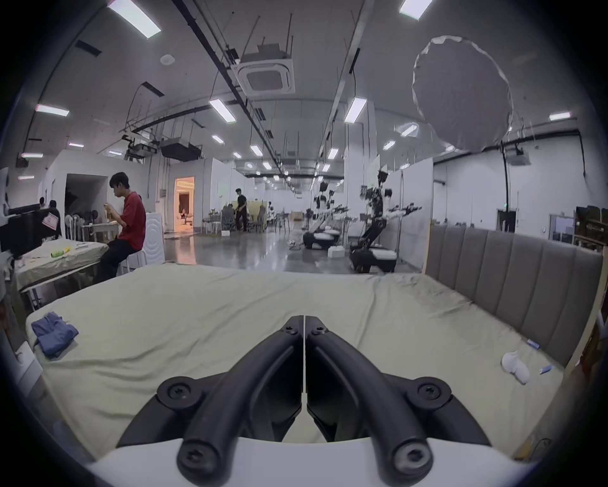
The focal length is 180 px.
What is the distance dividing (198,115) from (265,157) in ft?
11.684

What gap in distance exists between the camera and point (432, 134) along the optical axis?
576.9 centimetres

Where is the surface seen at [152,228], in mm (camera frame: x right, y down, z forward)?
(-2360, -248, 2158)

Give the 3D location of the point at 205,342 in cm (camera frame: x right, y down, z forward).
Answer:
(-27.3, 27.3, 40.7)

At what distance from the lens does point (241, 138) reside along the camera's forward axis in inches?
263.18

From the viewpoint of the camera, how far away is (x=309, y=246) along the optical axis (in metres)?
4.187

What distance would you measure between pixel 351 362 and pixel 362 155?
688.4cm

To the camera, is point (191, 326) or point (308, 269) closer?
point (191, 326)

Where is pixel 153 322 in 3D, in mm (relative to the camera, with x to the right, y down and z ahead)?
(-499, 260, 424)

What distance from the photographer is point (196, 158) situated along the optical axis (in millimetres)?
6130

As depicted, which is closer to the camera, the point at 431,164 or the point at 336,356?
the point at 336,356

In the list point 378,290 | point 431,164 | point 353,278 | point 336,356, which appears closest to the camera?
point 336,356

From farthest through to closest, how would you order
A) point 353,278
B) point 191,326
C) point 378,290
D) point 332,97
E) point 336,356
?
1. point 332,97
2. point 353,278
3. point 378,290
4. point 191,326
5. point 336,356

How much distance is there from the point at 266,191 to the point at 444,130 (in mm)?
7454

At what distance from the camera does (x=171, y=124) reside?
4941mm

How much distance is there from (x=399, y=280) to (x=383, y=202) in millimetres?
1681

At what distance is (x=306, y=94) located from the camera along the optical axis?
16.501 ft

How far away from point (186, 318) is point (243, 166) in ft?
27.608

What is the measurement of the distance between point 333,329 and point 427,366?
0.306 metres

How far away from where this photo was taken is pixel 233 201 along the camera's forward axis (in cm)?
730.2

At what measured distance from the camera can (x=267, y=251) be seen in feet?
12.877

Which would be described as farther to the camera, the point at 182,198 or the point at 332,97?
the point at 182,198

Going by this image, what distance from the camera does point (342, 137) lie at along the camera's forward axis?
20.791 ft
